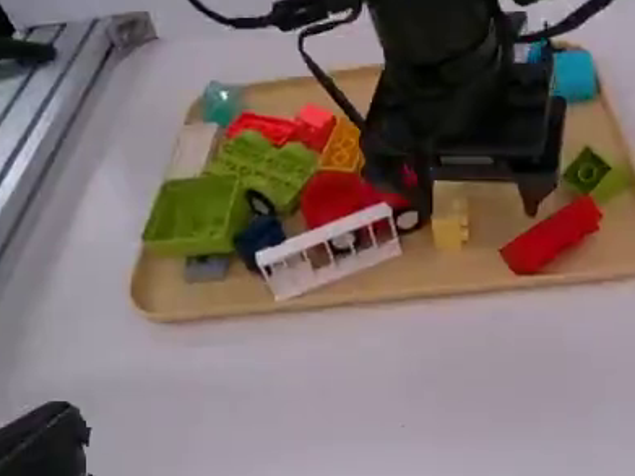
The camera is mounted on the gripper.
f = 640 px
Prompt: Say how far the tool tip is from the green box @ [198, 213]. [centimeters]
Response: 42.5 centimetres

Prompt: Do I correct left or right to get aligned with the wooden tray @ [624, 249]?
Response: right

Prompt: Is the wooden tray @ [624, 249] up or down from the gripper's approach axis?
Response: down

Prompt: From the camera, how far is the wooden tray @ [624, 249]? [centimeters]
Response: 43.3 centimetres

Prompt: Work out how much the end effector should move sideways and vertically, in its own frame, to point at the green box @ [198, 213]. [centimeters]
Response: 14.8 centimetres left, 15.1 centimetres down

